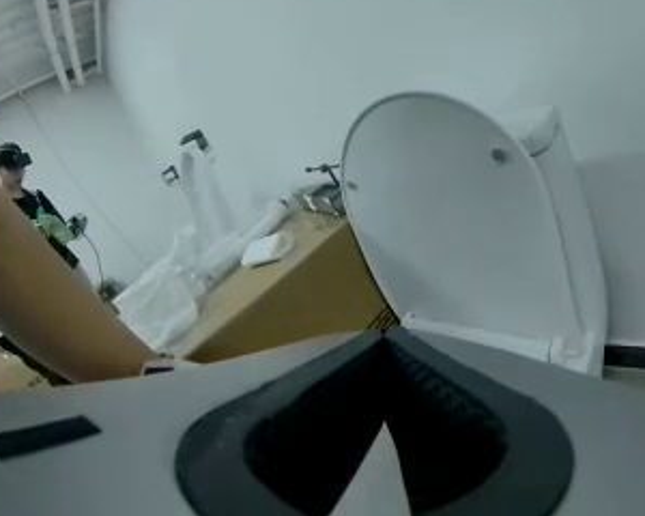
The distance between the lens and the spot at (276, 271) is 58.8 centimetres.
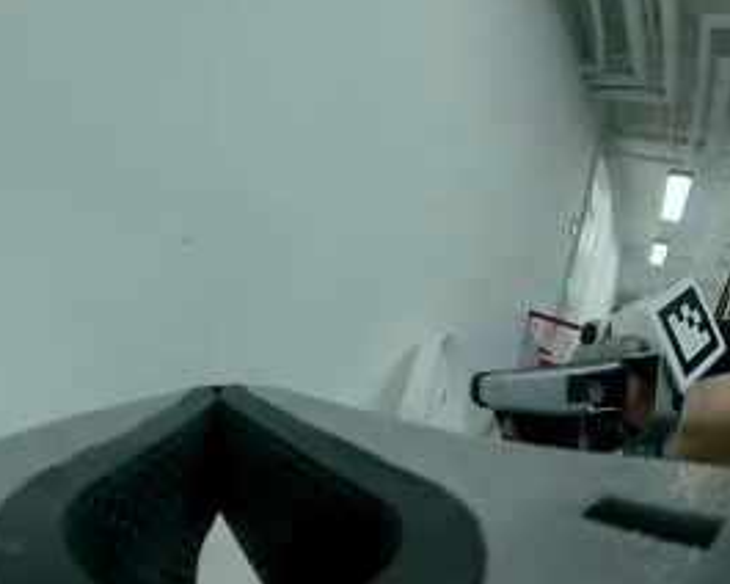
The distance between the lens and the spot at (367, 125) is 81.8 centimetres.
